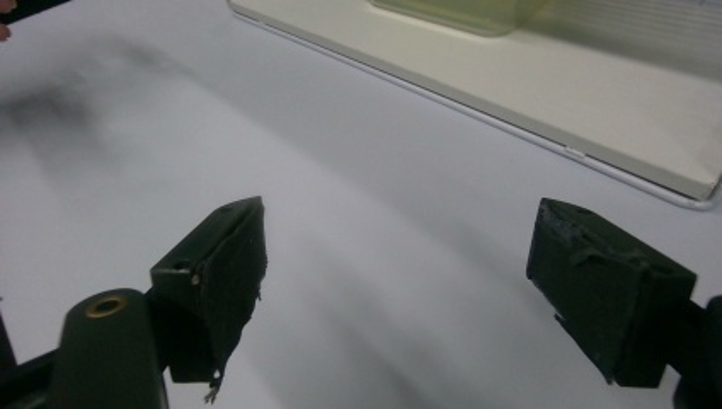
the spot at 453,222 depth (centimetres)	18.0
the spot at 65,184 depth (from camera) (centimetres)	23.7
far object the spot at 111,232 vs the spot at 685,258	spot at 111,232
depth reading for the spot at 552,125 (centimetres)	19.1
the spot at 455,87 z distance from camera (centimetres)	22.3
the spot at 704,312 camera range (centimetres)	6.2
